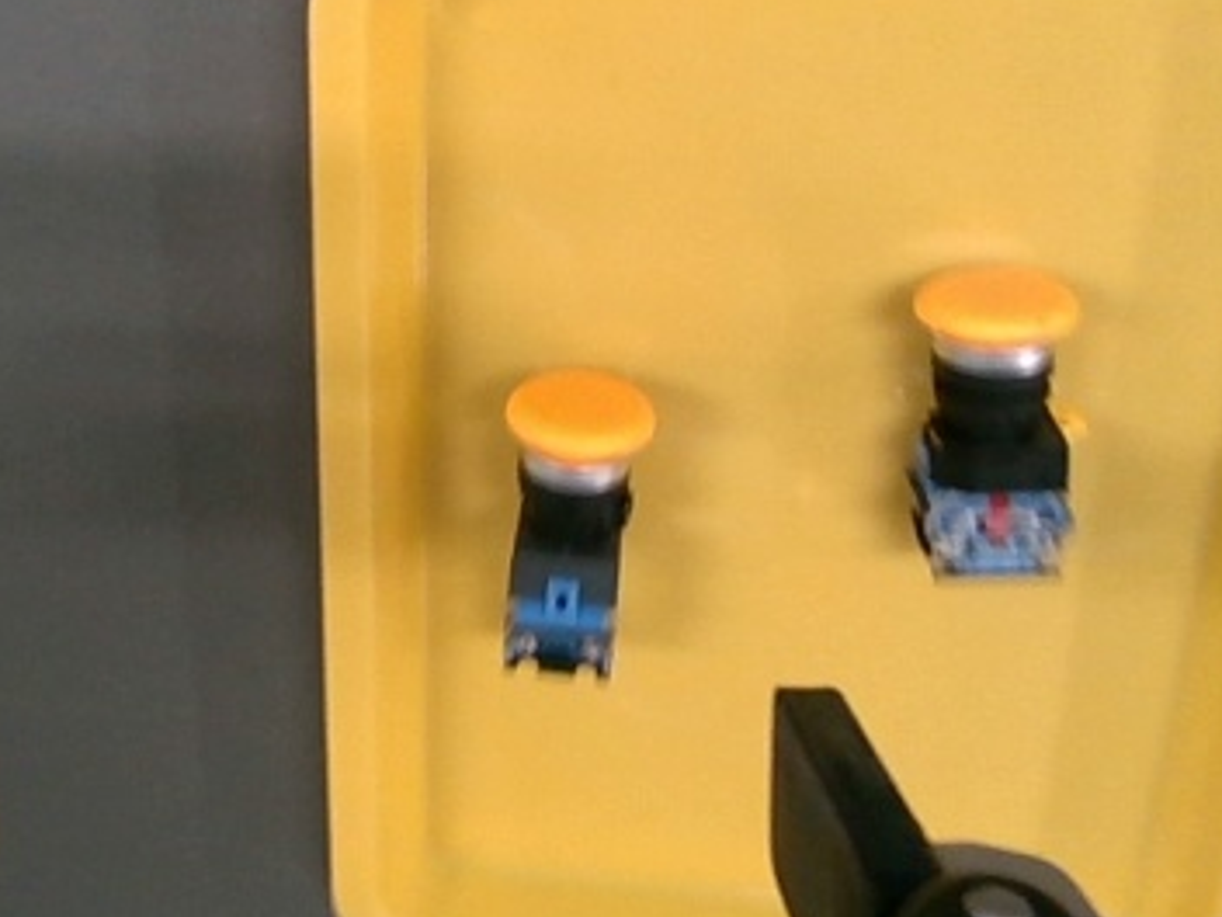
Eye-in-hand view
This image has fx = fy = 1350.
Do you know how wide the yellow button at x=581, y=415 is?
3.8 centimeters
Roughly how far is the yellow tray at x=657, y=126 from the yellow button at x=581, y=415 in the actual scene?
7.9 centimeters
